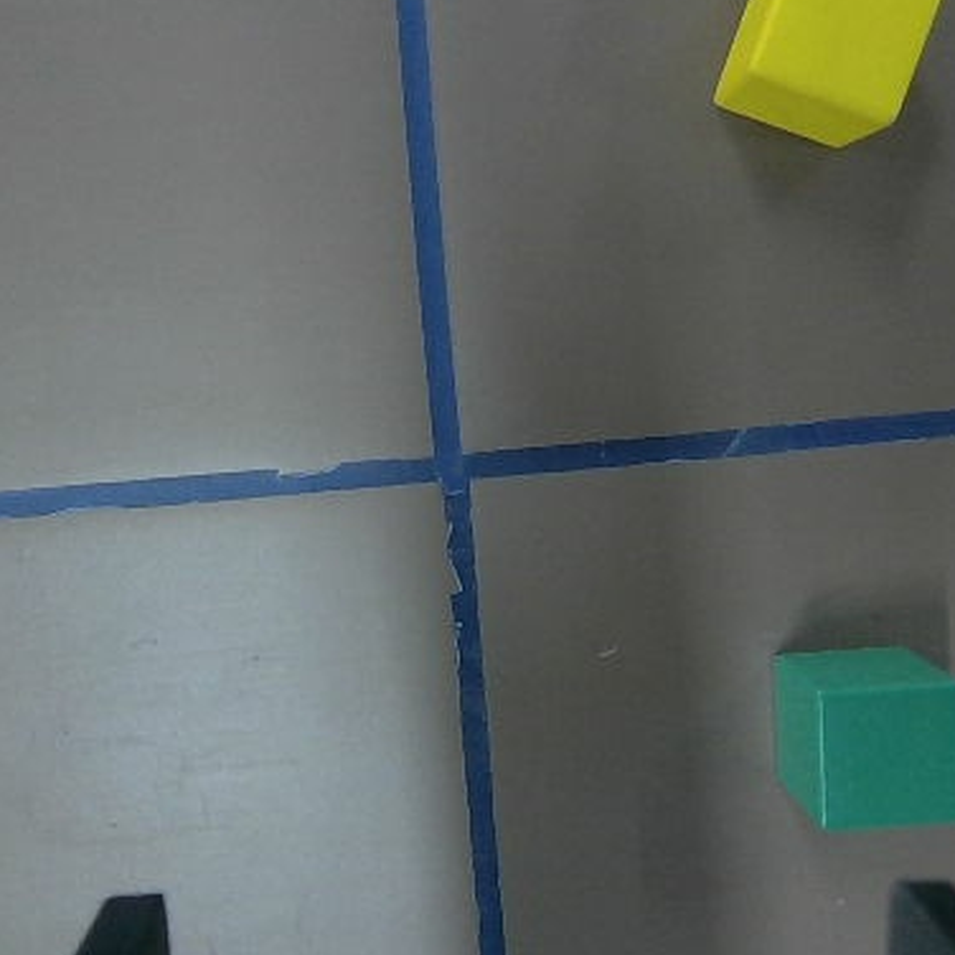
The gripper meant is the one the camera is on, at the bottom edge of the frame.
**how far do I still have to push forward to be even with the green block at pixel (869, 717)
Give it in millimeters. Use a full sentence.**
Counting only the direction the gripper points, the green block at pixel (869, 717) is ahead of the jaw tips by 227 millimeters.

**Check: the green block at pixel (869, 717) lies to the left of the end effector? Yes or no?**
No

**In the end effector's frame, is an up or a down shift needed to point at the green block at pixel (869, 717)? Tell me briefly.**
Move down.

